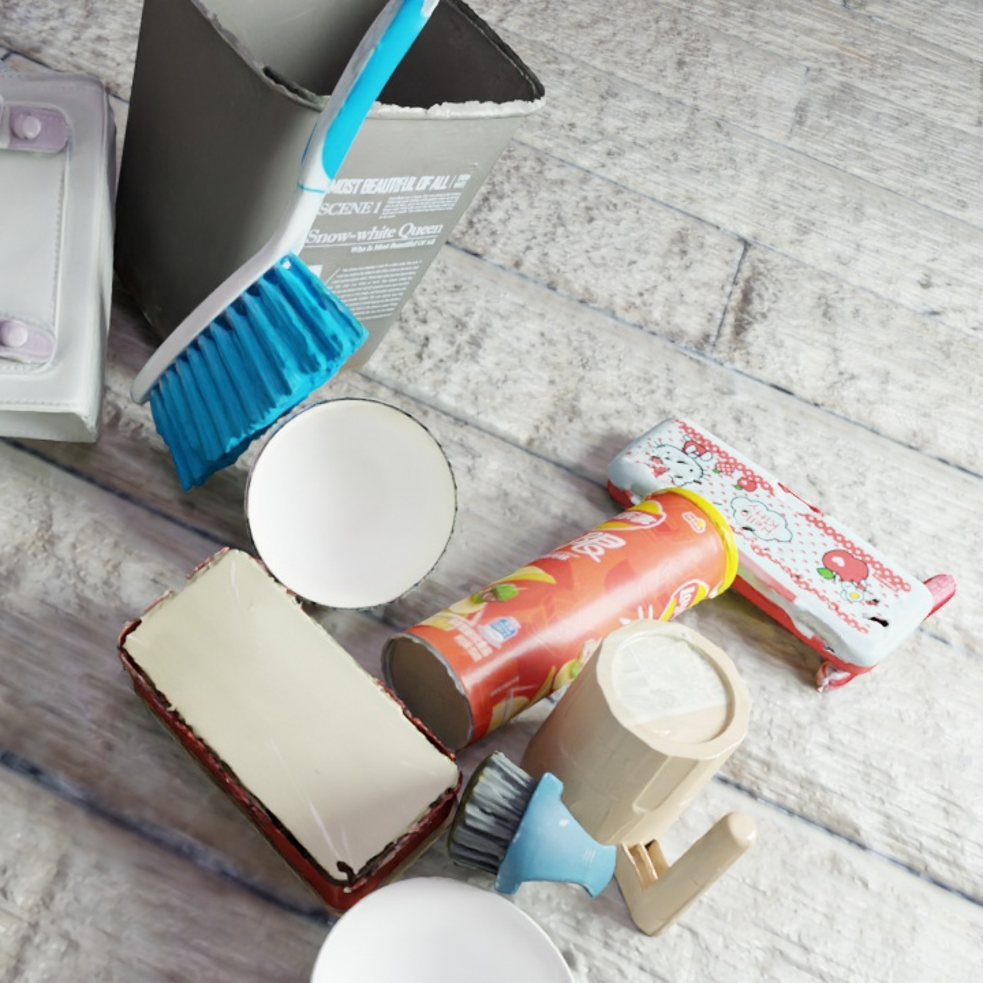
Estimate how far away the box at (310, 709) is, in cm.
59.9
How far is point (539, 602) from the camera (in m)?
0.66
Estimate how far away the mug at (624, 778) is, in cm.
61.8
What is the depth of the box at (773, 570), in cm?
76.8
